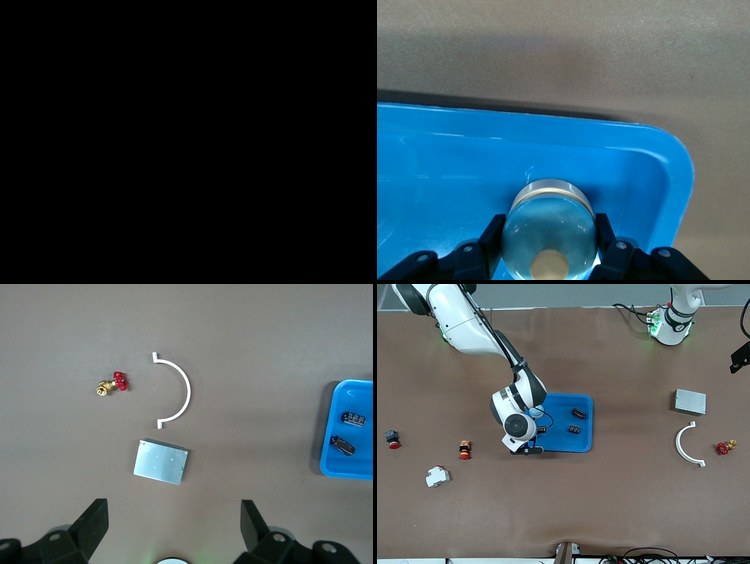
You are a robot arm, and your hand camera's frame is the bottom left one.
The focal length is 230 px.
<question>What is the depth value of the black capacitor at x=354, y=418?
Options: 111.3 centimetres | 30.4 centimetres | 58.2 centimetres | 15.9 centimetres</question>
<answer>58.2 centimetres</answer>
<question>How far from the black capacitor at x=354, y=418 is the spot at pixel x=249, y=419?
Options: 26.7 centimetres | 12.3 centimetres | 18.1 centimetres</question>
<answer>26.7 centimetres</answer>
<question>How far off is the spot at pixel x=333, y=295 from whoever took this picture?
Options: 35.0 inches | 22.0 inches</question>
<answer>22.0 inches</answer>
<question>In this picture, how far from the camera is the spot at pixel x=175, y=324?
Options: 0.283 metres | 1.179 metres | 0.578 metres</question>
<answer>0.578 metres</answer>
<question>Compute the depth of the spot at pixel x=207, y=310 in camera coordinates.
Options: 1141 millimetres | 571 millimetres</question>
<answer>571 millimetres</answer>
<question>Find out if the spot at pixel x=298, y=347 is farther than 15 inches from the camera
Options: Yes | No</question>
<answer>Yes</answer>
